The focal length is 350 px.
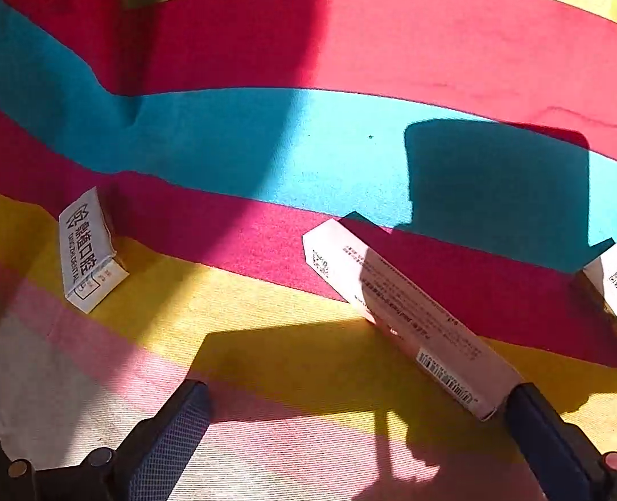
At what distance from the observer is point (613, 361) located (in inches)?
3.36

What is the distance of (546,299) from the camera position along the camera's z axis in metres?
0.108

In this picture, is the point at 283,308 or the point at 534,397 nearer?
the point at 534,397

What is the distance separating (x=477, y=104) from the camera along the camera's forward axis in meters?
0.115

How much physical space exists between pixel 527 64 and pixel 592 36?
0.031 meters

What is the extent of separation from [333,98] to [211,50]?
7.0 centimetres

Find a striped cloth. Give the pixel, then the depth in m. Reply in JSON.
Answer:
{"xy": [422, 50], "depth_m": 0.113}

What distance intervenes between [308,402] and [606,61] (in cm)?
16.0

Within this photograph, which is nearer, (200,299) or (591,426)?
(591,426)

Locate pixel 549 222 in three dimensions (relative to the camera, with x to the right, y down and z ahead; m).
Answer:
(0.095, -0.013, 0.116)

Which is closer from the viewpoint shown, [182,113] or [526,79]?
[526,79]

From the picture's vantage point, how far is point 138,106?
0.177 metres

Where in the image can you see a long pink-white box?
(411, 323)

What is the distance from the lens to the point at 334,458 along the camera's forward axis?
85mm

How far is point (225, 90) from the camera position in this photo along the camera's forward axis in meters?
0.155

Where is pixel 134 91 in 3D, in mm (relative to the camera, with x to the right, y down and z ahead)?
(-106, -94, 175)

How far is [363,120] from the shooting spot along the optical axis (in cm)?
13.6

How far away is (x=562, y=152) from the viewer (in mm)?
106

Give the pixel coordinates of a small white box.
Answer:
(89, 252)

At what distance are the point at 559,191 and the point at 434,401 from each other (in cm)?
9.5
